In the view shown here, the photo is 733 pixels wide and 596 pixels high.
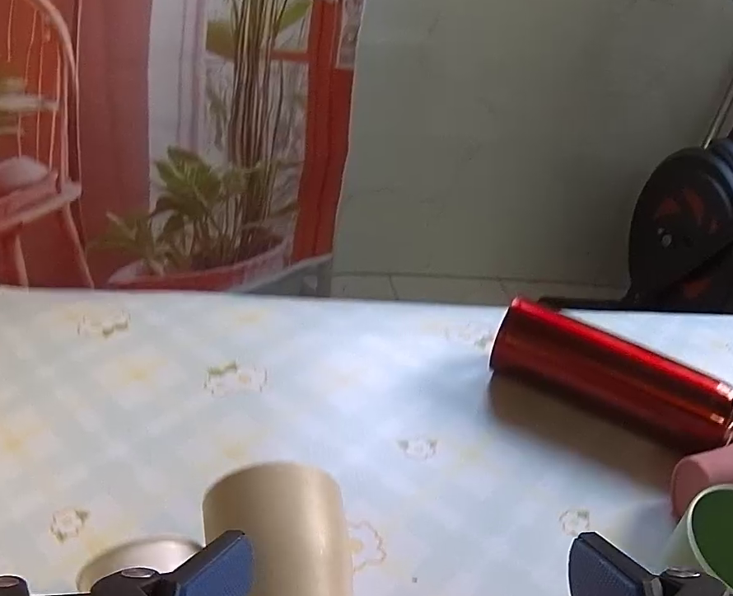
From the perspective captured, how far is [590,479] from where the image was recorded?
14.92 inches

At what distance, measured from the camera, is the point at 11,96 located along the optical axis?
68.0 centimetres

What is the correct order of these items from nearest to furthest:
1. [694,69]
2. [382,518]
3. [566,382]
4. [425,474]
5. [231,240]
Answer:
[382,518], [425,474], [566,382], [231,240], [694,69]

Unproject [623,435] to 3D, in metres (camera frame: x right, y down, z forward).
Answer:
(0.189, 0.098, 0.417)

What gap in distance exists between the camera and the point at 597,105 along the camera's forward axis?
139.2cm

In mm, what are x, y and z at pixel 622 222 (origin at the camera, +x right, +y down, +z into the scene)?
(682, -222, 1557)

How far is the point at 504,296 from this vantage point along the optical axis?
1581 mm

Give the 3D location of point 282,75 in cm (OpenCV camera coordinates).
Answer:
(-13.9, -36.5, 95.4)

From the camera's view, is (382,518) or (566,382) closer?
(382,518)

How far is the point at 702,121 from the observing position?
1419 millimetres

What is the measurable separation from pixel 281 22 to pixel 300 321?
0.613 m

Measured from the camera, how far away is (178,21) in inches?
31.33

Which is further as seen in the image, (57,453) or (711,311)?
(711,311)

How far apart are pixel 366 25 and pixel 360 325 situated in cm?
95.3

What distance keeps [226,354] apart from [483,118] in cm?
111.3

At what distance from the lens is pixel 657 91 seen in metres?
1.376

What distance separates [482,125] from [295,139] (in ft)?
1.812

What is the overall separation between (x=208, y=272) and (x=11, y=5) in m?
0.567

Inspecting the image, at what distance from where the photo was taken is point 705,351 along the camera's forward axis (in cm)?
54.0

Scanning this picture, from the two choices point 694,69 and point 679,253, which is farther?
point 694,69

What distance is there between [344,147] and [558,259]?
760 mm

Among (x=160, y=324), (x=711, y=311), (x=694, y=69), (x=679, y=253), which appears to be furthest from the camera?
(x=694, y=69)

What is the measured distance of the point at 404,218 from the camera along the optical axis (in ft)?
4.947
